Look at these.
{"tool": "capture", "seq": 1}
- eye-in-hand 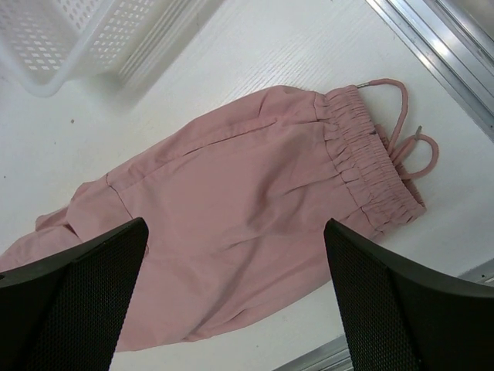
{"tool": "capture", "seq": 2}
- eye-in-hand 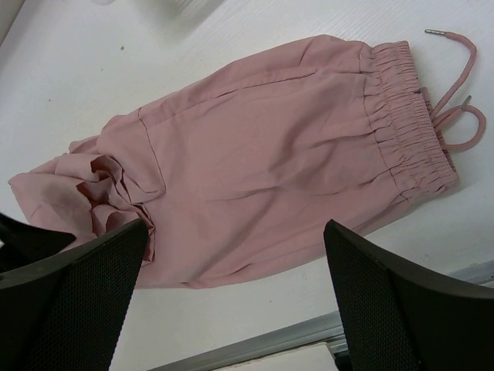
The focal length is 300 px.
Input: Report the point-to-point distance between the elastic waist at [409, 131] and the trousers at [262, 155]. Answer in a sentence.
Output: The elastic waist at [409, 131] and the trousers at [262, 155] are 14.4 cm apart.
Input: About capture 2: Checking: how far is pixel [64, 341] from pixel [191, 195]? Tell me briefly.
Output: The distance of pixel [64, 341] from pixel [191, 195] is about 34.0 cm.
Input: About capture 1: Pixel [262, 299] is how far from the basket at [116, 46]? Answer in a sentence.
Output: As the crow flies, the basket at [116, 46] to pixel [262, 299] is 37.3 cm.
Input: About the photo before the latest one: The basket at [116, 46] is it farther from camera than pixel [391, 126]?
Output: yep
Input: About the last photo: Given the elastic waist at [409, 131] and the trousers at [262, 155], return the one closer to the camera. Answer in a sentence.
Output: Of the two, the elastic waist at [409, 131] and the trousers at [262, 155], the one nearest the camera is the elastic waist.
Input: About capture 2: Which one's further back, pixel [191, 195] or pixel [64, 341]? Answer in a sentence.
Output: From the camera's viewpoint, the farther of pixel [191, 195] and pixel [64, 341] is pixel [191, 195].
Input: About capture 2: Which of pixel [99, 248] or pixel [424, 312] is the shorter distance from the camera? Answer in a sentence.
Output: When pixel [99, 248] and pixel [424, 312] are compared by distance to the camera, the closer is pixel [424, 312].
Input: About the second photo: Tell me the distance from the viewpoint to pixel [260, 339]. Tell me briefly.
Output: Pixel [260, 339] is at a depth of 44.5 cm.
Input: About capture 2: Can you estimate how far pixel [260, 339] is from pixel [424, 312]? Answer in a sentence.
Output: In the real scene, pixel [424, 312] and pixel [260, 339] are separated by 42.5 cm, point to point.
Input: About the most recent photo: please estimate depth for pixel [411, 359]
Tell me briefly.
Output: Pixel [411, 359] has a depth from the camera of 7.3 cm.
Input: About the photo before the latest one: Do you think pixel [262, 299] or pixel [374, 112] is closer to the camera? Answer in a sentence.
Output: Comparing pixel [262, 299] with pixel [374, 112], the nearer to the camera is pixel [374, 112].
